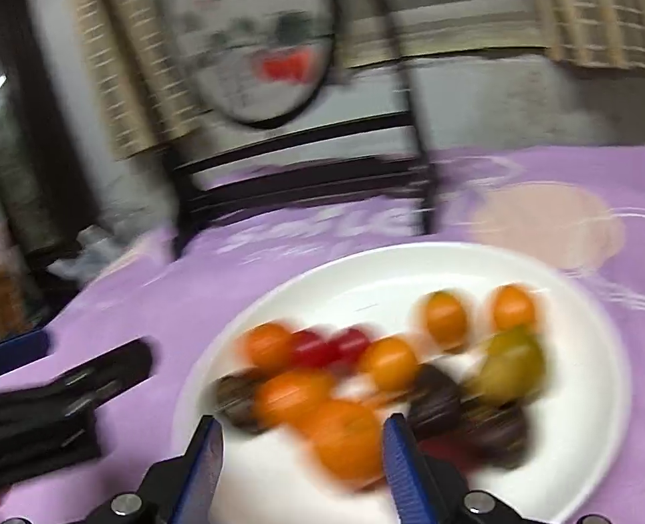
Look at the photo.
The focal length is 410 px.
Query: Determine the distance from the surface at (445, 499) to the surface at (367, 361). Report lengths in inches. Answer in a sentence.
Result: distance from the surface at (445, 499) to the surface at (367, 361) is roughly 5.8 inches
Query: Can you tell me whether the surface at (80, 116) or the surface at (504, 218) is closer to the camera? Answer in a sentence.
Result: When the surface at (80, 116) and the surface at (504, 218) are compared by distance to the camera, the closer is the surface at (504, 218).
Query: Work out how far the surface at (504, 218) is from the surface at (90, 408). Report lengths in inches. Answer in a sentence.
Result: As the crow flies, the surface at (504, 218) to the surface at (90, 408) is 14.5 inches.
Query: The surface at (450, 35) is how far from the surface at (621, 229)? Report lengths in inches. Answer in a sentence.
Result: The real-world distance between the surface at (621, 229) and the surface at (450, 35) is approximately 30.5 inches.
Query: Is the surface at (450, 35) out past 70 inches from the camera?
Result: Nope.
